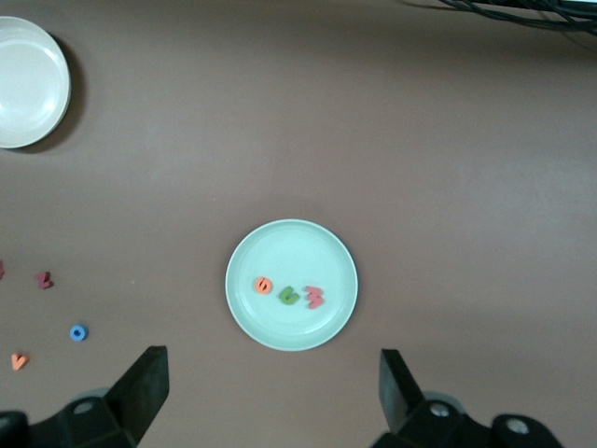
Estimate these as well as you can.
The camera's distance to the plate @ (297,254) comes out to 556 mm.
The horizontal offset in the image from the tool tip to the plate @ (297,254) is 9 mm to the right.
